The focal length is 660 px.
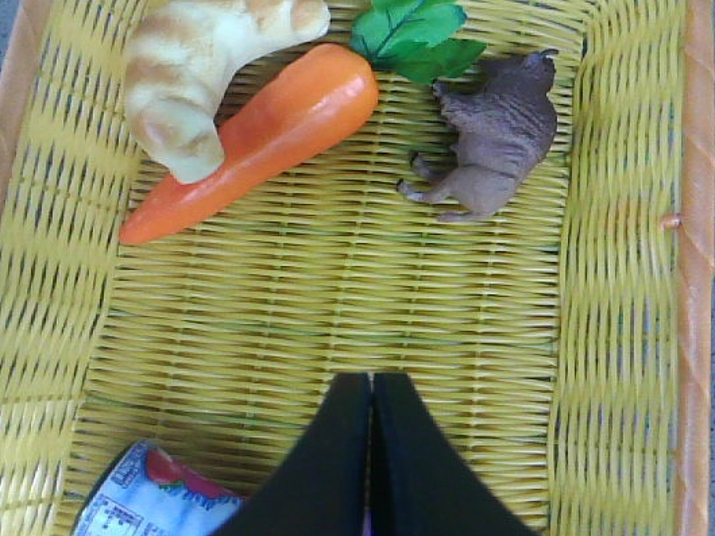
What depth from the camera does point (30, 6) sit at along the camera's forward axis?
10.95 inches

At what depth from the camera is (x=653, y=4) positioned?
0.991ft

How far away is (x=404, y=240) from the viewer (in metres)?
0.324

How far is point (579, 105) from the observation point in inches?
13.09

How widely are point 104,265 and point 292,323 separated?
92mm

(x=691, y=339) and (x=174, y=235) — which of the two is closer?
(x=691, y=339)

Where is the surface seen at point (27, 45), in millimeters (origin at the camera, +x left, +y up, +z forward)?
(135, 92, 277)

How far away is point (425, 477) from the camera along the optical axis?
7.9 centimetres

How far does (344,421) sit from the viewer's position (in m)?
0.094

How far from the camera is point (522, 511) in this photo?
30.2 centimetres

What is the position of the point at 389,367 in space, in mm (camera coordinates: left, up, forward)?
(-15, -47, 314)

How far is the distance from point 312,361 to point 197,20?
0.533 feet

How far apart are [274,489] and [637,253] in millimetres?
246

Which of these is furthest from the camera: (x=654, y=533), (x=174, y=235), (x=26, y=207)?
(x=174, y=235)

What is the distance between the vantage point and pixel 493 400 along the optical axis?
1.015 ft

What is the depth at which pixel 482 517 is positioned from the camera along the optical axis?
70 millimetres

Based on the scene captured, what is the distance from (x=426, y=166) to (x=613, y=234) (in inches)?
3.65

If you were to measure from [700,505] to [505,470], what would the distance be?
0.084m

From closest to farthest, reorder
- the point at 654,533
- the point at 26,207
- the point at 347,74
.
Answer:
the point at 654,533 < the point at 26,207 < the point at 347,74

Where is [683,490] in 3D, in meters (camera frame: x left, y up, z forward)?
(-0.121, -0.083, 0.247)

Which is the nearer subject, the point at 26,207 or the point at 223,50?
the point at 26,207

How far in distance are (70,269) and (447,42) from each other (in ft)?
0.667

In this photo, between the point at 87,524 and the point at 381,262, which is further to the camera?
the point at 381,262
